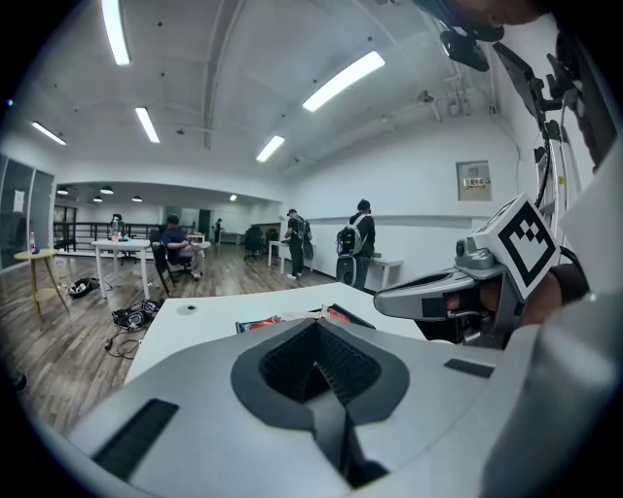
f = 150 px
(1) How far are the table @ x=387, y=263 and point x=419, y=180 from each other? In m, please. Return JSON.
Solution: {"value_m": 1.407}
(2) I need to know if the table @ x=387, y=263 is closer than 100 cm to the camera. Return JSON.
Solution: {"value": false}
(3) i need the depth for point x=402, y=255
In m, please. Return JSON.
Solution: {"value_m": 2.183}
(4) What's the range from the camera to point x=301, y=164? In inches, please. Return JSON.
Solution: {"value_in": 158.4}
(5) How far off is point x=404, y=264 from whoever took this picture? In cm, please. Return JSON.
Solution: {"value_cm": 215.8}
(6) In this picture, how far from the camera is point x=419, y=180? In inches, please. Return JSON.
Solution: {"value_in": 74.6}
